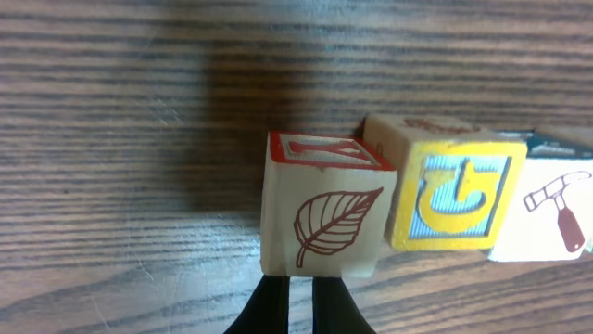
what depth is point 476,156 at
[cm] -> approximately 7.0 cm
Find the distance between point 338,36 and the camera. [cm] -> approximately 8.5 cm
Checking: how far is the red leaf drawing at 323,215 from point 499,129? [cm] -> approximately 7.5 cm
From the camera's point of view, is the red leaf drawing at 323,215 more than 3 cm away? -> yes
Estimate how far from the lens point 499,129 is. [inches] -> approximately 4.0 in
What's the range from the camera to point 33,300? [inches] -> approximately 4.1 in
